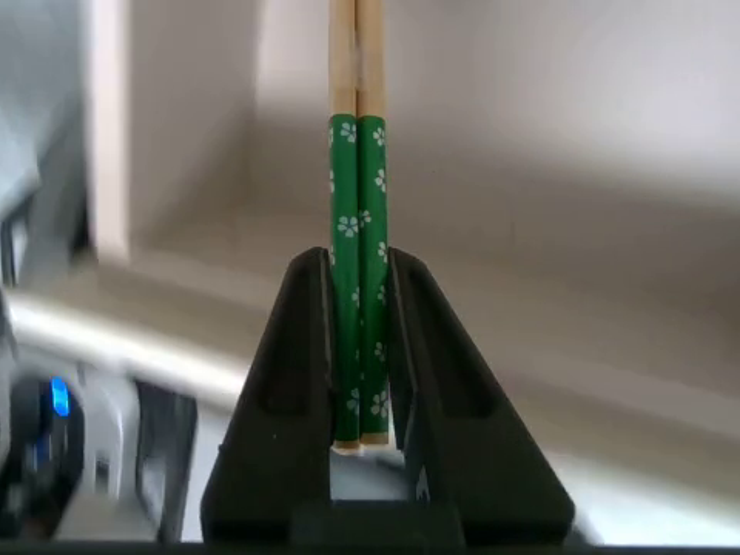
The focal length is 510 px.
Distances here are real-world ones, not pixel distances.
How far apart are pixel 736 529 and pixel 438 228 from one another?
0.605ft

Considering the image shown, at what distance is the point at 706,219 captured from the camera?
0.270 metres

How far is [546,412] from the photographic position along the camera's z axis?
0.580 ft

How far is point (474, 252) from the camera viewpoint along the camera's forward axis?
0.296 meters

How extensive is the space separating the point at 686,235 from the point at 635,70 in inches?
3.47

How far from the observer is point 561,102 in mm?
263

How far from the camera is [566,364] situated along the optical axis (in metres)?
0.204

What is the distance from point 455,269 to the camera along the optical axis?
0.916 ft

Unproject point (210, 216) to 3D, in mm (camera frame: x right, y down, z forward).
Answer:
(-88, -34, 269)

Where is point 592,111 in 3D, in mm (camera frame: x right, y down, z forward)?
(110, -83, 261)

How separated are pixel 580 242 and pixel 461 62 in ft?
0.380

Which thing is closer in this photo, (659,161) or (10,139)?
(659,161)

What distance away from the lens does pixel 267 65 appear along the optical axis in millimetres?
274

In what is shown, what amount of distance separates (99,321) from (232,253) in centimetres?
7.5

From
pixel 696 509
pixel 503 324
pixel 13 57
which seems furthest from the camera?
pixel 13 57

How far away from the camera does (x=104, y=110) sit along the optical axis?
0.574 feet

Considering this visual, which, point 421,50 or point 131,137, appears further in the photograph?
point 421,50

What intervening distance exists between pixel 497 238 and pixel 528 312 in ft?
0.204

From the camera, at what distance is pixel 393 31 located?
0.261 metres

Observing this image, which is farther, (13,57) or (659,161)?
(13,57)

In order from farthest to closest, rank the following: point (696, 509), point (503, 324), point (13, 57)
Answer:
point (13, 57), point (503, 324), point (696, 509)

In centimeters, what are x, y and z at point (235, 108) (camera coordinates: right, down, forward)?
(-7.2, -9.0, 26.2)

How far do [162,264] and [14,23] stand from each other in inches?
28.01
